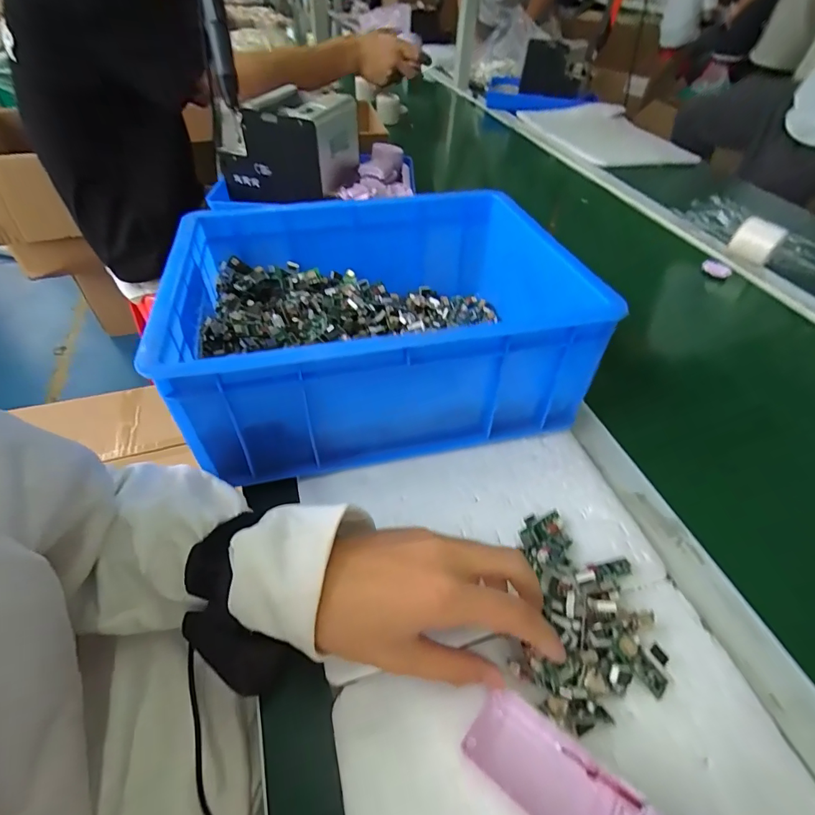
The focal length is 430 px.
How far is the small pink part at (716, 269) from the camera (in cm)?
65.1
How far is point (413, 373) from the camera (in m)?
0.35
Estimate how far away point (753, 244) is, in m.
0.64
